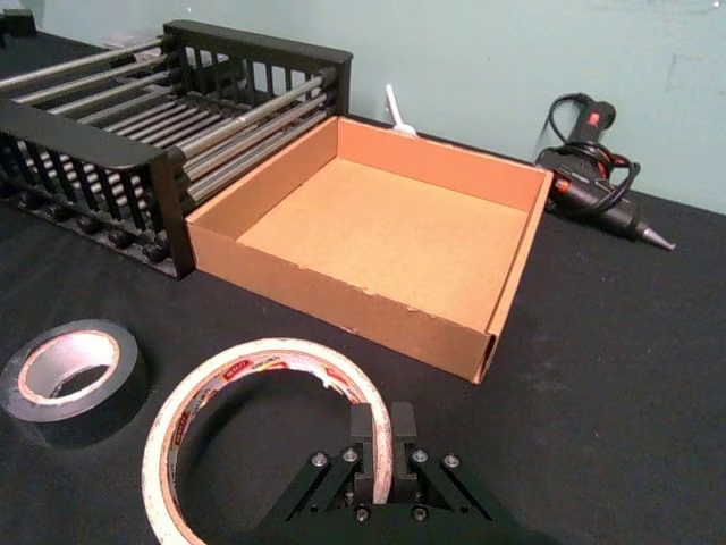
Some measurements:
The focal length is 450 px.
Which is farther from the spot the photo was taken from, the surface at (364, 457) or the white tape at (267, 421)?
1) the surface at (364, 457)
2) the white tape at (267, 421)
2
Who is nearer to the camera, the surface at (200, 417) or the surface at (414, 80)?
1) the surface at (414, 80)
2) the surface at (200, 417)
2
Is the surface at (556, 212) at less than 60 centimetres from the camera?
1) Yes
2) No
1
What's the distance from my viewpoint to the surface at (345, 28)?
1) 22 centimetres
2) 48 centimetres
3) 104 centimetres
4) 225 centimetres
2
How far is the surface at (303, 523) from me, looking through this camera?
1) 3 centimetres
2) 5 centimetres
3) 7 centimetres
4) 12 centimetres
4
If you stretched a string from the white tape at (267, 421) straight to the surface at (364, 457), how long would it be?
1) 31 centimetres
2) 8 centimetres
3) 16 centimetres
2
How far from the camera would you say the surface at (446, 116) is?
1) 48 centimetres
2) 91 centimetres
1
